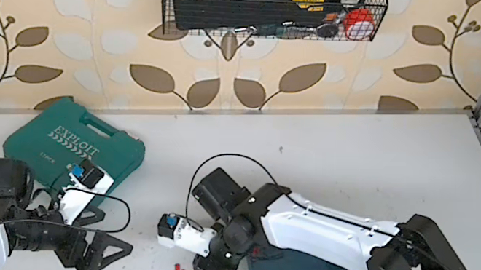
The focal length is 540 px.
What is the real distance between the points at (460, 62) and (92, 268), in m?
0.899
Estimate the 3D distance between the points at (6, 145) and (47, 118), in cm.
10.6
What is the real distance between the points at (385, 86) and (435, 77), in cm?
10.7
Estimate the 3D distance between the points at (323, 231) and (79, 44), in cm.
70.5
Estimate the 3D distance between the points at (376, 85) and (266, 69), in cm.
25.6
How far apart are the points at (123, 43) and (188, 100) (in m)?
0.209
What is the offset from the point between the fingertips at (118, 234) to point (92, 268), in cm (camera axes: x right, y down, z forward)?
-2.3, 3.5, -9.3
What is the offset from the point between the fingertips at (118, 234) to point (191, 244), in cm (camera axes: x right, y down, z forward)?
11.5, 1.9, 1.7
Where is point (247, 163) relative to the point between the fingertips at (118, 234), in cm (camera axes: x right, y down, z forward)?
20.1, -11.2, -2.5
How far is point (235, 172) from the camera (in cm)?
80.9
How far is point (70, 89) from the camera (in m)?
1.210
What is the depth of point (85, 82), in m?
1.205
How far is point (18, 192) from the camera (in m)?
0.727
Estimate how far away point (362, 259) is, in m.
0.573
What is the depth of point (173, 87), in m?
1.215
